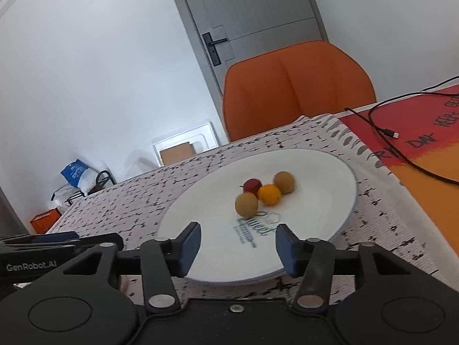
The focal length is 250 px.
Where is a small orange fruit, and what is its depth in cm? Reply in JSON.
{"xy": [270, 195], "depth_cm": 26.8}
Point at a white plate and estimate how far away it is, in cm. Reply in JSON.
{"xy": [238, 252], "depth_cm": 23.3}
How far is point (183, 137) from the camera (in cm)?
175.6
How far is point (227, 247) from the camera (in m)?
0.244
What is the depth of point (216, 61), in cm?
156.1
